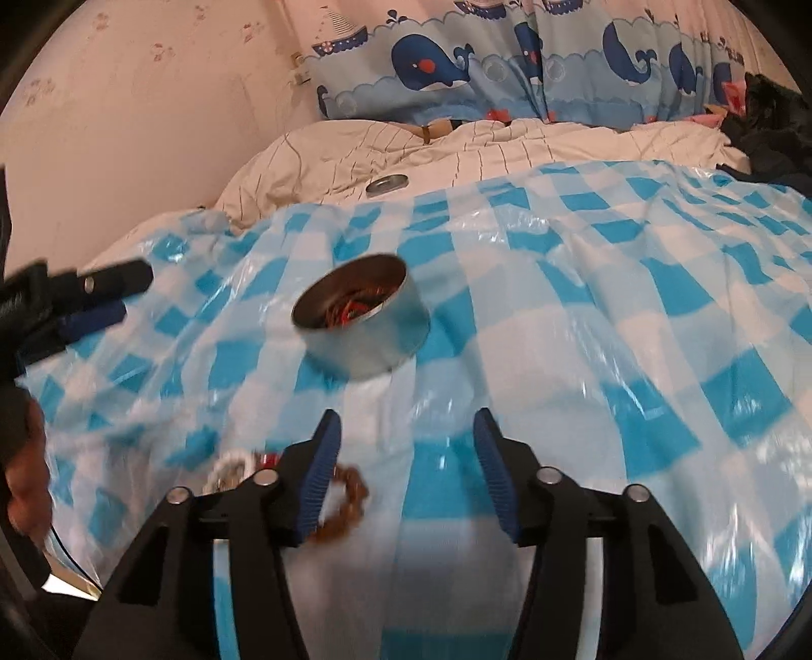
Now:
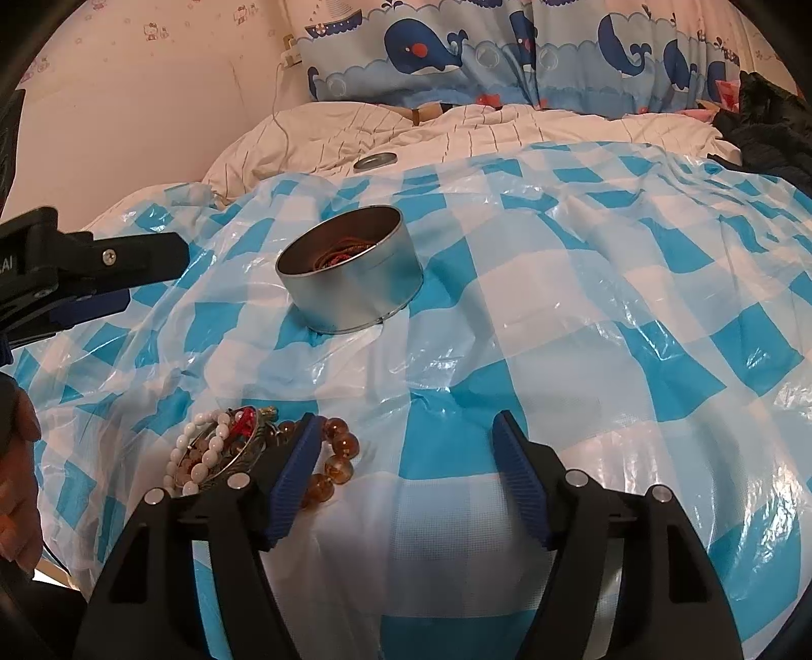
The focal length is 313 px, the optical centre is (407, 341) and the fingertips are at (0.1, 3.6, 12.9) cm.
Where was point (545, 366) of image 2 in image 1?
[533, 425]
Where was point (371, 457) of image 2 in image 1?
[379, 500]
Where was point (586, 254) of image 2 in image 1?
[582, 309]
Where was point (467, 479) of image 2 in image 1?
[460, 519]
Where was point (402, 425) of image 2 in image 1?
[406, 471]
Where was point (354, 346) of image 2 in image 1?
[366, 395]
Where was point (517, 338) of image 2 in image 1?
[510, 397]
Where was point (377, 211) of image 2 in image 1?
[384, 260]
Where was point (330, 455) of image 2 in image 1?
[344, 499]
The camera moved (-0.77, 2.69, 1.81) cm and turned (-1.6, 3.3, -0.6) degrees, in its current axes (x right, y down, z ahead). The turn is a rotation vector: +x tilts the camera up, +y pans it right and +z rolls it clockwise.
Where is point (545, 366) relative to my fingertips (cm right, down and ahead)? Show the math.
Same point in image 1: (533, 425)
Lens distortion: too large to triangulate
Estimated depth ≈ 12.8 cm
Right of the camera ≈ 6.1 cm
Down from the camera ≈ 1.1 cm
From the fingertips = (right, down, depth) − fingertips = (6.1, 1.1, 12.8) − (0.1, 3.6, 12.9) = (6.0, -2.5, -0.1) cm
Between the fingers? no
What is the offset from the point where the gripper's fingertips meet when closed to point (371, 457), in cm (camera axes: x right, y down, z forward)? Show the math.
Same point in image 1: (379, 500)
Lens distortion: too large to triangulate
Estimated depth ≈ 12.7 cm
Right of the camera ≈ -1.5 cm
Down from the camera ≈ 5.0 cm
From the fingertips = (right, down, depth) − fingertips = (-1.5, 5.0, 12.7) − (0.1, 3.6, 12.9) = (-1.6, 1.4, -0.2) cm
Between the fingers? maybe
